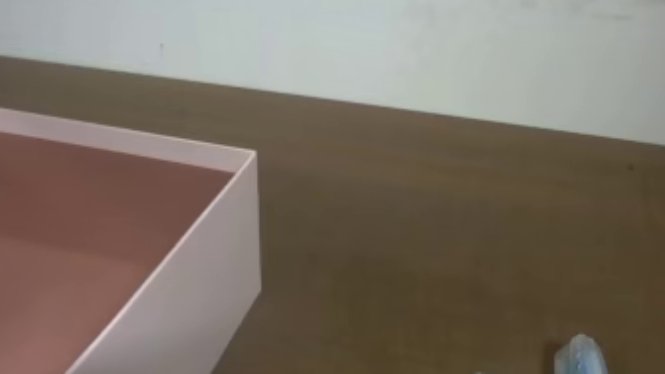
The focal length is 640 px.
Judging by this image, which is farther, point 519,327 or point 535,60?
point 535,60

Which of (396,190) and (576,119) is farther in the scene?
(576,119)

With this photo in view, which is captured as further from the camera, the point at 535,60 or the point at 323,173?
the point at 535,60

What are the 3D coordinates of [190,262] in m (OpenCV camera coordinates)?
(-0.062, 0.033, 0.289)

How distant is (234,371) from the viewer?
33.0 cm

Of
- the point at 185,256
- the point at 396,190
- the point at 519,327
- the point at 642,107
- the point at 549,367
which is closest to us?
the point at 185,256

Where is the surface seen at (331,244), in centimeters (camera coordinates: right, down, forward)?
(0.0, 3.8, 43.1)

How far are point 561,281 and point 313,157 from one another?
22.6 cm

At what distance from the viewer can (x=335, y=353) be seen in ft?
1.124

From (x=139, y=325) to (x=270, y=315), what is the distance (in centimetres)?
12.4

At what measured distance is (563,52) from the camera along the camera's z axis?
56.6cm

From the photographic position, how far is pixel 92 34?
0.676 meters

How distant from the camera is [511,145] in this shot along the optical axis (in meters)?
0.572

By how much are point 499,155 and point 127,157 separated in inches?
12.63

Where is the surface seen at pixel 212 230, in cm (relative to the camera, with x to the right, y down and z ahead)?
(-5.5, 2.0, 30.8)

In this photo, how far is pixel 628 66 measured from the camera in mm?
557

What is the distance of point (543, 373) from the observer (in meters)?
0.333

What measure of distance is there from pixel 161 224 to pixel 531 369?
0.727 ft

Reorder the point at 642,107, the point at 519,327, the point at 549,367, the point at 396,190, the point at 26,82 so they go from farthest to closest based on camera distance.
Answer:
the point at 26,82 → the point at 642,107 → the point at 396,190 → the point at 519,327 → the point at 549,367

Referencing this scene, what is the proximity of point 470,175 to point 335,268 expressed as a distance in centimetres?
17.0

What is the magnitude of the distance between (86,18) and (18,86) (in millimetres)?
94

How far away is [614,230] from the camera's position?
456 millimetres

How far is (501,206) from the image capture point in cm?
47.9
